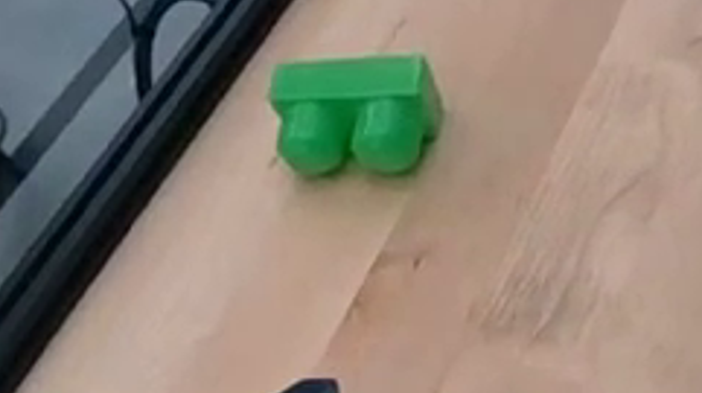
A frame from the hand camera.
* **the green block grasp width:** 41 millimetres
* **the green block major axis length:** 64 millimetres
* **depth to the green block:** 372 millimetres
